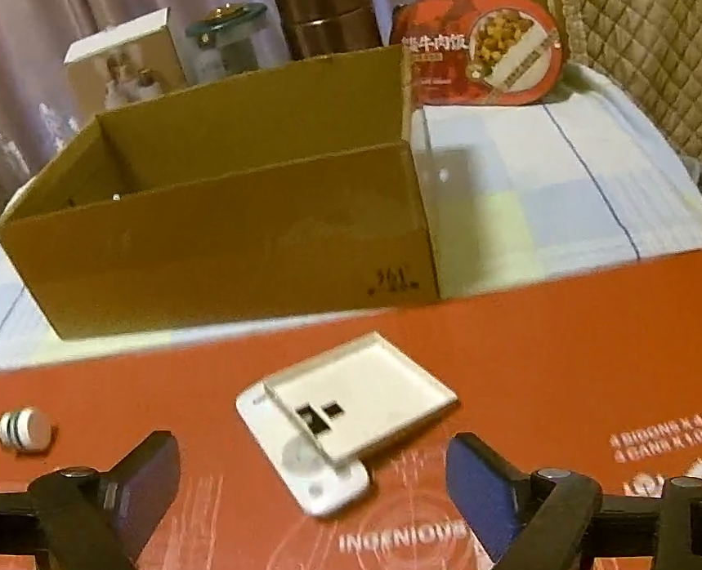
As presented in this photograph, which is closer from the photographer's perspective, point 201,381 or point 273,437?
point 273,437

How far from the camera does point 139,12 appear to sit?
143.0 centimetres

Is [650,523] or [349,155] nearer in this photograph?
[650,523]

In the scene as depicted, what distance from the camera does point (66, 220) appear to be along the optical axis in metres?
0.417

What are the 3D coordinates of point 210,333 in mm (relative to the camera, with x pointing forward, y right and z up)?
(474, -110, -38)

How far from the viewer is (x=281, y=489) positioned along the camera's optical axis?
34.3 cm

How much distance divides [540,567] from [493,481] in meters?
0.038

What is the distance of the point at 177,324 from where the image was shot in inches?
18.87

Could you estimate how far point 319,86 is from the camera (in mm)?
556

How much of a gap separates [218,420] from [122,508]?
1.024 ft

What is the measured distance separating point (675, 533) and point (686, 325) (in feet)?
1.134

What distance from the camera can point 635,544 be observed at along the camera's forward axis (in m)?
0.082

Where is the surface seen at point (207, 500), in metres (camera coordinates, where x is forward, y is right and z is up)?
(0.347, -0.085, -0.130)

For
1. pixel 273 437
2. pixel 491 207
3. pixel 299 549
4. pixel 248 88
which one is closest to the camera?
pixel 299 549

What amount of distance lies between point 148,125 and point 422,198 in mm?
342

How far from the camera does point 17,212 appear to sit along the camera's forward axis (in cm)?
45.7

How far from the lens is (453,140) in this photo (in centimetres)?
63.2

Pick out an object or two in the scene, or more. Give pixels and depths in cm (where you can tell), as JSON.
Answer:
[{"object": "open cardboard box", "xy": [234, 231], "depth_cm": 41.4}, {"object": "white carton", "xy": [127, 64], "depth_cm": 64.2}, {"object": "quilted chair", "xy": [683, 19], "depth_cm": 66.4}, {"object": "glass jar", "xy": [225, 39]}, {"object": "red board", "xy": [642, 337], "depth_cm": 36.8}, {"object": "red food tray", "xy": [483, 55], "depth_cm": 65.4}]
